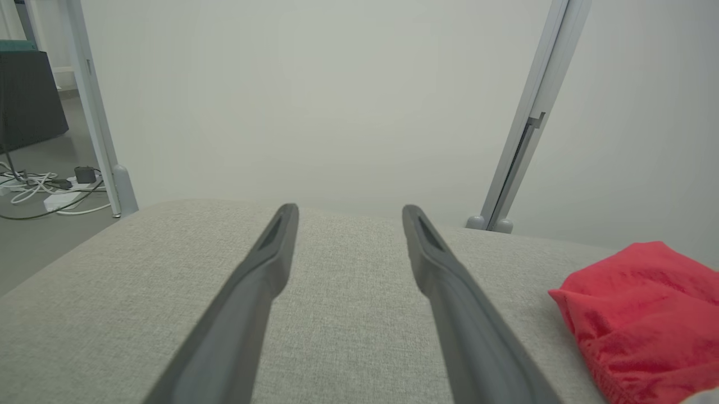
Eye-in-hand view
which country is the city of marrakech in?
marrakech is in morocco.

Work out how far the grey upright post at x=522, y=146 is from the camera's viewpoint. Tell me briefly.
Depth: 612mm.

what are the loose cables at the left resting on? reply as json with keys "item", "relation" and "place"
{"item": "cables", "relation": "on", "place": "floor"}

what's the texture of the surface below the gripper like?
it's pale grey with a fine, fabric-like speckled weave.

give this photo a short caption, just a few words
gripper over a bare grey surface

Say the depth of the garment at x=646, y=314. Tell me briefly.
Somewhere near 180mm.

